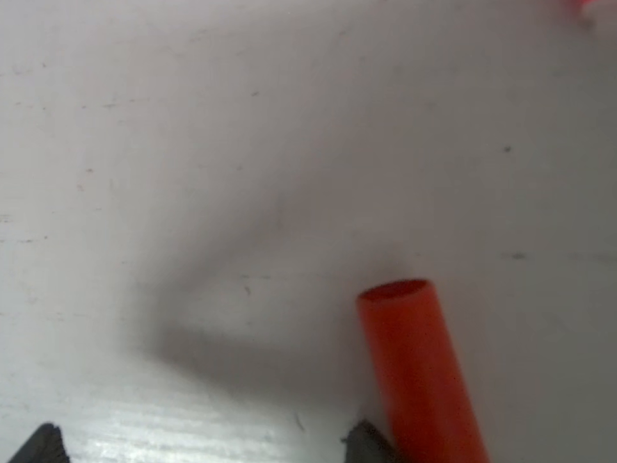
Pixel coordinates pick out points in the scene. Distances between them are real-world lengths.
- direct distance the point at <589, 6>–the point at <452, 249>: 1.9in.
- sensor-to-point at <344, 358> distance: 4.2in.
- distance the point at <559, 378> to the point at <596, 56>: 2.3in.
